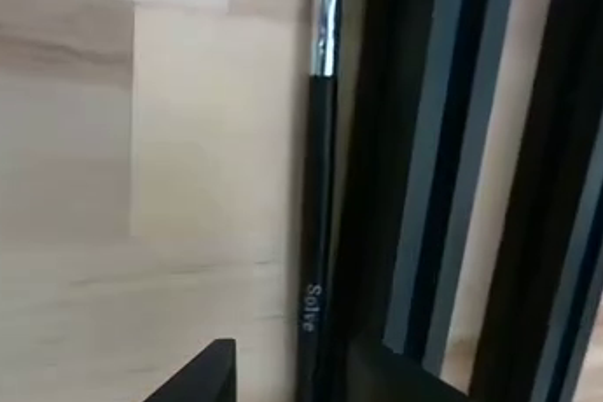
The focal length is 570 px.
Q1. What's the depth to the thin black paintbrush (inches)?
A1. around 4.8 in

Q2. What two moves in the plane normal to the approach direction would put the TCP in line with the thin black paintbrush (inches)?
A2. right by 0.1 in, up by 1.1 in

